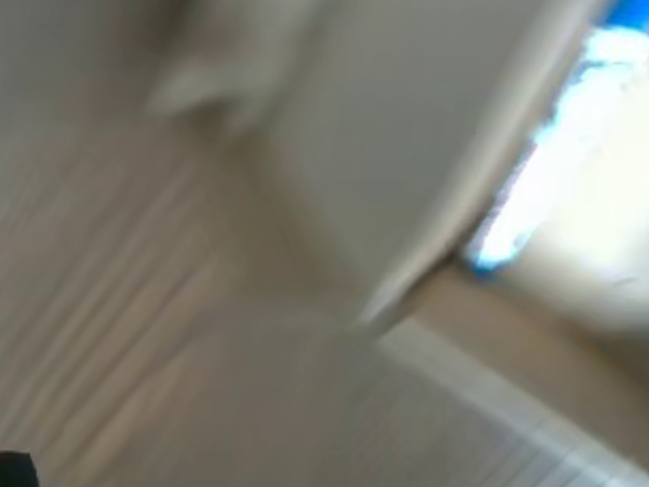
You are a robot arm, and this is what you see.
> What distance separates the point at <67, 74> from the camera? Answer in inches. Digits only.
12.8
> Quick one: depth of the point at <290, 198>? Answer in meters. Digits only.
0.302
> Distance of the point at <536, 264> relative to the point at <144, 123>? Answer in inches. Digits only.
7.2
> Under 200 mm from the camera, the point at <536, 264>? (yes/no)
no
